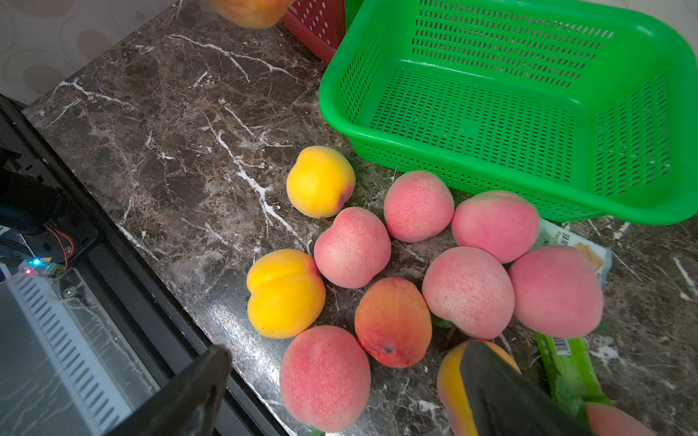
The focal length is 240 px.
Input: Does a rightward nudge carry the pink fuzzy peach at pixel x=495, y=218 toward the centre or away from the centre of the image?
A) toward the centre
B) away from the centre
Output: B
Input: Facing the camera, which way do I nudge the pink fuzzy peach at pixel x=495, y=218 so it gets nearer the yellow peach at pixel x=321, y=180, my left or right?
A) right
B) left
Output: A
